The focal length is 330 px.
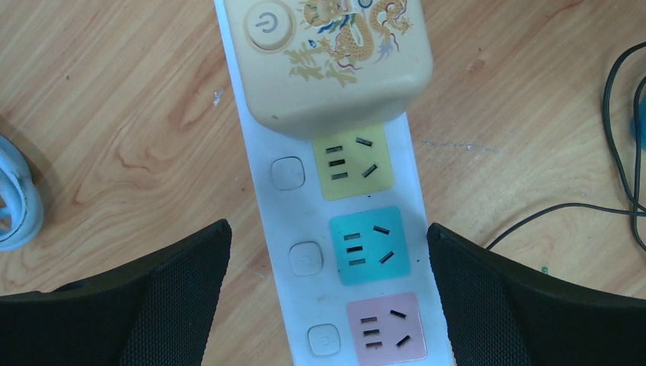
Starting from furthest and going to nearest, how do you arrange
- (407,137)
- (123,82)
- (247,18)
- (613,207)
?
(123,82), (613,207), (407,137), (247,18)

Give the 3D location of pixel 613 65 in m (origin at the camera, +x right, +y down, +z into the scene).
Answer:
(0.147, -0.062, 0.167)

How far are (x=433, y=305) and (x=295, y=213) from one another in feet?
0.257

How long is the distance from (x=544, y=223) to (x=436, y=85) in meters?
0.095

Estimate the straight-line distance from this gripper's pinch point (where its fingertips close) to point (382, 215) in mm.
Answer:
26

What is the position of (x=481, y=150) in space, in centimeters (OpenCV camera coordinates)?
(8.3, -1.9, 17.7)

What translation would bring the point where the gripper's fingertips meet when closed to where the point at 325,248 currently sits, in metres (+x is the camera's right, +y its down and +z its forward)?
(-0.001, 0.011, 0.008)

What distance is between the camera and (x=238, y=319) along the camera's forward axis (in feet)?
0.646

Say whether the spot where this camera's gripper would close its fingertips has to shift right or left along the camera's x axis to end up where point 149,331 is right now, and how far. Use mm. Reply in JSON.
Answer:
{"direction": "left", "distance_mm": 45}

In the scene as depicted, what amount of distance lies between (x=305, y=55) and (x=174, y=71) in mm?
131

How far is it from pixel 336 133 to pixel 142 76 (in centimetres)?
12.8

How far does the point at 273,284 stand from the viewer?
19.3 cm

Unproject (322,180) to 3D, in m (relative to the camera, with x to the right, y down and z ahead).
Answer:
(-0.003, -0.003, 0.155)

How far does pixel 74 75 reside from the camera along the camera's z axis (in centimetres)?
19.6

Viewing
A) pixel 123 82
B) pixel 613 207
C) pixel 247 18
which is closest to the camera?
pixel 247 18

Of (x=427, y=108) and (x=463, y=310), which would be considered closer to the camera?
(x=463, y=310)

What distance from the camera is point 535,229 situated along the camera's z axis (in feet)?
0.580

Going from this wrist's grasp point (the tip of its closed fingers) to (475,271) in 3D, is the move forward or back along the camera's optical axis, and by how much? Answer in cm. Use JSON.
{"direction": "back", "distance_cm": 5.0}

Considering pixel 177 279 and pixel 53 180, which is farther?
pixel 53 180

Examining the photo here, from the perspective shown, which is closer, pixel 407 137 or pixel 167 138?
pixel 407 137

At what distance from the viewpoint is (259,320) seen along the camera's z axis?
19.6 centimetres

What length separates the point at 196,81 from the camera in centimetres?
18.9

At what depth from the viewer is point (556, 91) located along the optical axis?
0.171 meters

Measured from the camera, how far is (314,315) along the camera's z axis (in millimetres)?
161

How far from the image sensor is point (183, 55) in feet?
0.619

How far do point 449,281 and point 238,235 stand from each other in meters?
0.122

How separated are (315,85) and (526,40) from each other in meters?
0.140
